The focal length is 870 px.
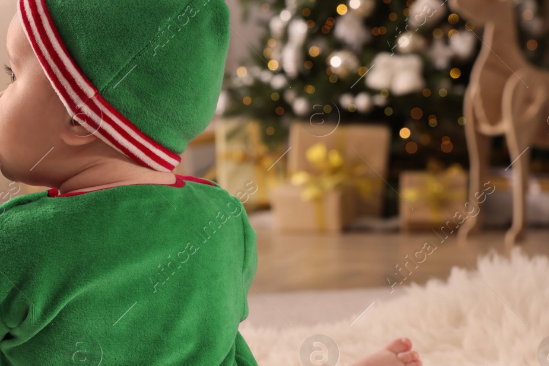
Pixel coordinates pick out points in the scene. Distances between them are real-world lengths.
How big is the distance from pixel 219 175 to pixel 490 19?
3.87ft

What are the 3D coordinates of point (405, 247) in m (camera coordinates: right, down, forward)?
(0.40, 0.20, 2.71)

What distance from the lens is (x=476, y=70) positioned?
2937 mm

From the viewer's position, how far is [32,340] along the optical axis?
0.69 meters

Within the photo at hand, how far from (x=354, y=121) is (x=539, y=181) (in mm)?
748

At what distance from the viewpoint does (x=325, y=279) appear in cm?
218

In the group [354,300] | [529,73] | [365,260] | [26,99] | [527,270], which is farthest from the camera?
[529,73]

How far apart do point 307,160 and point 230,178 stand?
1.17 ft

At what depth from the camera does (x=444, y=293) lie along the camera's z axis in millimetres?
1437

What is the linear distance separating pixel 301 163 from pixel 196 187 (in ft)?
8.40

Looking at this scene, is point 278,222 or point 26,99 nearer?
point 26,99

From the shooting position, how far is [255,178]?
355 cm

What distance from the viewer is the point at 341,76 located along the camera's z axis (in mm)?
3257

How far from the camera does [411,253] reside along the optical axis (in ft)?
8.50

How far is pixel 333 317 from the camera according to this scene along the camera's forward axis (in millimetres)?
1681

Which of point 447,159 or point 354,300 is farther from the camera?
point 447,159

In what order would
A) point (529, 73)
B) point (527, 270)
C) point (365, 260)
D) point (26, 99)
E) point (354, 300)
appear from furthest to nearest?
point (529, 73) → point (365, 260) → point (354, 300) → point (527, 270) → point (26, 99)

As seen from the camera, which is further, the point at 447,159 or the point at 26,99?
the point at 447,159

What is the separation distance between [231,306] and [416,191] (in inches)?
94.3

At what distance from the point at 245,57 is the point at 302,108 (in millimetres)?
818

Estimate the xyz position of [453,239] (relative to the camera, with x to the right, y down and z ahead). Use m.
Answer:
(0.57, 0.18, 2.85)

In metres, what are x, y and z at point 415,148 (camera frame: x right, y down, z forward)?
(0.53, -0.13, 3.39)

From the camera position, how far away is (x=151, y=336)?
2.28 ft
